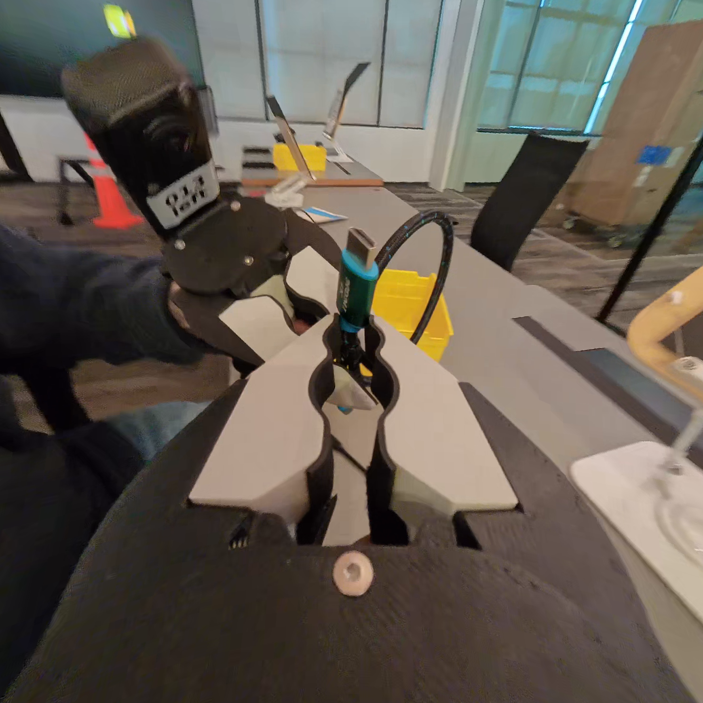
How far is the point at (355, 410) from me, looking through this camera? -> 47.2 centimeters
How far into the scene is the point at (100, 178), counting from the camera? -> 282.6 centimeters
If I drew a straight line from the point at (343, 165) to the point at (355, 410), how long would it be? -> 205.8 centimeters
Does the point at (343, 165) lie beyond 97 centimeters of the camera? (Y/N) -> Y
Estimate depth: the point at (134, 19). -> 248.4 centimeters
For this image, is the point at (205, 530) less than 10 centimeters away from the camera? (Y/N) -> Y
